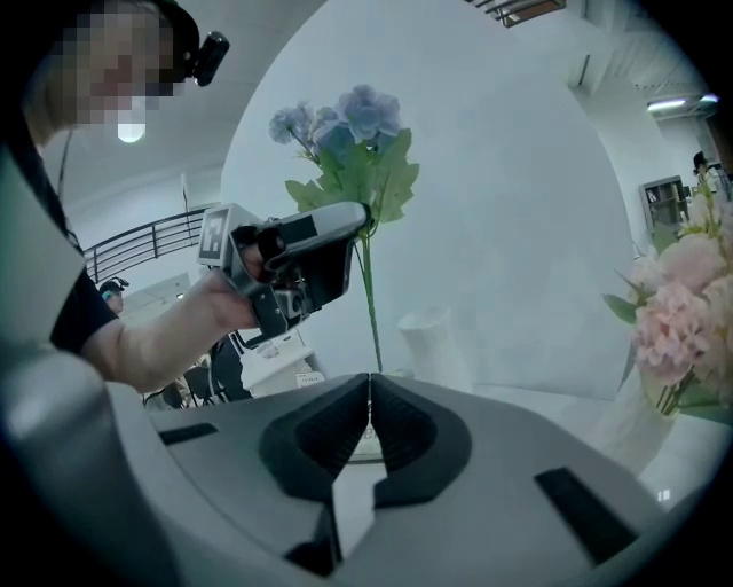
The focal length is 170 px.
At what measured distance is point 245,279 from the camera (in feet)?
0.438

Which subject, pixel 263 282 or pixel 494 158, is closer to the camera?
pixel 263 282

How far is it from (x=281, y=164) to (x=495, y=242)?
88.9 cm

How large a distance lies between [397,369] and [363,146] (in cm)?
53.6

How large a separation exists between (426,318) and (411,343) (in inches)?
1.62

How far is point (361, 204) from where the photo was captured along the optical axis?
142mm

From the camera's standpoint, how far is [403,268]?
0.390 m

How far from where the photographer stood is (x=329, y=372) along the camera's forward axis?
3.078ft

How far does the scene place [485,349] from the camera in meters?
0.304

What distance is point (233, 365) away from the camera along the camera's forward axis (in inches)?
62.38

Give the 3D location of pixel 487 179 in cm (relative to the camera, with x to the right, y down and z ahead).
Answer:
(19.0, -17.3, 21.7)

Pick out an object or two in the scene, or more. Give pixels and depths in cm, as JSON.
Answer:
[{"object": "empty white vase", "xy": [433, 344], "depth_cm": 21.3}]

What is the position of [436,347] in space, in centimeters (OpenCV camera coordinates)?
(9.1, 8.1, 21.4)

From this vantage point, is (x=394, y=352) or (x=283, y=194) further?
(x=283, y=194)

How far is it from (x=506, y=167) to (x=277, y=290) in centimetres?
35.6

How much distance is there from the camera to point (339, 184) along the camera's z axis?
5.83 inches

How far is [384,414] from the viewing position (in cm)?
8.6
